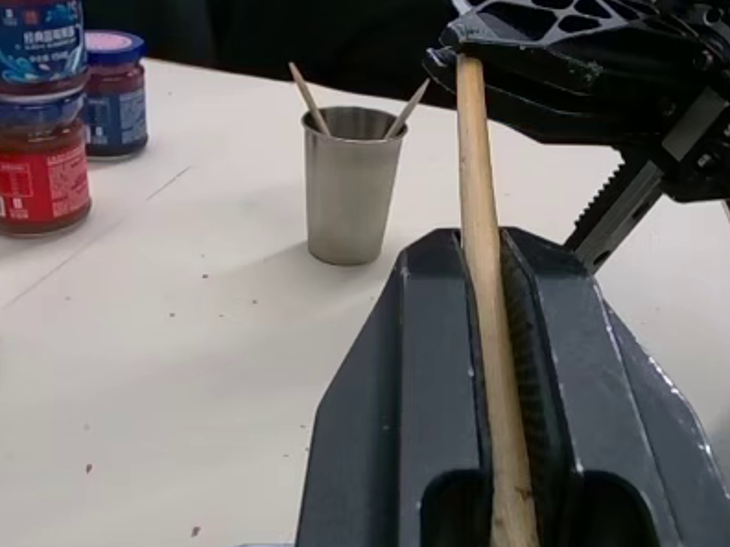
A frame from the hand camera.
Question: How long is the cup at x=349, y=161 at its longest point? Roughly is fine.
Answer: I'd put the cup at x=349, y=161 at 98 mm.

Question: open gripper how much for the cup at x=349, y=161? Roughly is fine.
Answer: Around 52 mm across.

